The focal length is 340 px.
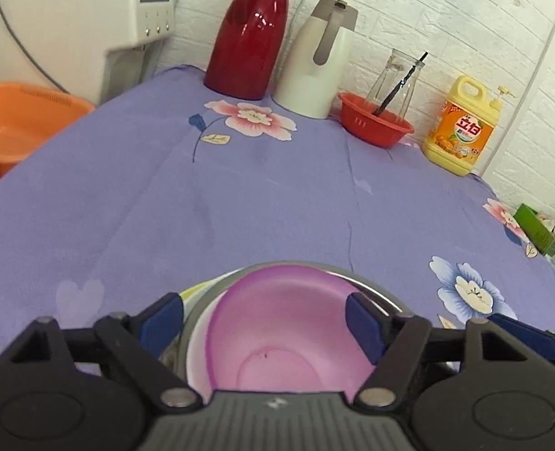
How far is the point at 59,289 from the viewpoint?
197mm

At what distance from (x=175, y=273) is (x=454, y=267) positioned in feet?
1.118

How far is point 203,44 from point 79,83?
12.63 inches

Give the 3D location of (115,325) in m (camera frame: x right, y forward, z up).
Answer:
(-0.047, 0.088, -0.029)

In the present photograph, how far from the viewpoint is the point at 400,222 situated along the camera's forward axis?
1.438 feet

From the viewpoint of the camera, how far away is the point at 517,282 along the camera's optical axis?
1.395ft

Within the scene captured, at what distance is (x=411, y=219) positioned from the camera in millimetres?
458

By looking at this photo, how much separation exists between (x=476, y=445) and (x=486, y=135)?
2.798ft

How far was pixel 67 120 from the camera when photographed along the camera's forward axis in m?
0.578

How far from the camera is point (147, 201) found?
300 mm

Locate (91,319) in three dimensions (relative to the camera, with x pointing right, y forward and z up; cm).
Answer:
(-12.1, 19.2, -6.2)

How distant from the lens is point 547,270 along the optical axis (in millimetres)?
508

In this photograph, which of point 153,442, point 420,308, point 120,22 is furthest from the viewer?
point 120,22

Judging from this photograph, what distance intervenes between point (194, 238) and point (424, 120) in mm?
757

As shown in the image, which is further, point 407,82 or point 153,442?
point 407,82

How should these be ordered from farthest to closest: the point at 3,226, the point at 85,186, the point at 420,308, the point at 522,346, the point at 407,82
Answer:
the point at 407,82 → the point at 420,308 → the point at 85,186 → the point at 3,226 → the point at 522,346

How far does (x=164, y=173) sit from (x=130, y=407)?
1.037 feet

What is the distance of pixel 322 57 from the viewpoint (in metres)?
0.578

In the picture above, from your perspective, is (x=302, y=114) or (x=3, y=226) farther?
(x=302, y=114)

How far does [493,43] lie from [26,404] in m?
1.010

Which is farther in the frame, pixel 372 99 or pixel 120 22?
pixel 372 99

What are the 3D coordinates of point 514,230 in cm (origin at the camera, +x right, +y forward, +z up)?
(51.0, 60.1, -1.4)

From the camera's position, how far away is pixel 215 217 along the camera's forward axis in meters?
0.316
